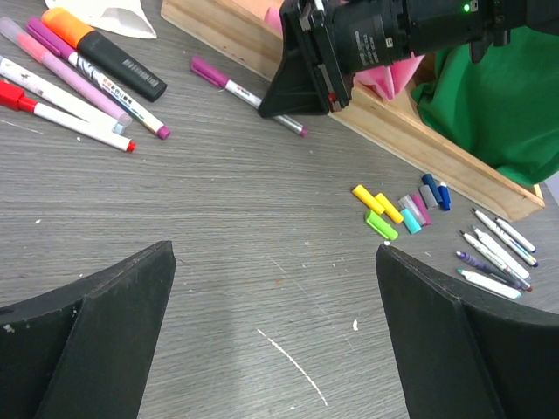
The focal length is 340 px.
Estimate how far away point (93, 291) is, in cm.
8.9
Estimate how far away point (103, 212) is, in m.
0.245
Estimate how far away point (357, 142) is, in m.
0.431
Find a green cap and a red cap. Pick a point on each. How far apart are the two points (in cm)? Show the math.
Green cap: at (373, 220), depth ≈ 36.8 cm
Red cap: at (12, 95), depth ≈ 23.9 cm
Offset in the image plane ≈ 30.4 cm
Depth offset = 36.8 − 23.9 = 12.9 cm
Total distance = √(offset in the image plane² + depth offset²) = √(30.4² + 12.9²) = 33.0 cm
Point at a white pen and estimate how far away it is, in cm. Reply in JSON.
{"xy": [482, 217], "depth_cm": 48.7}
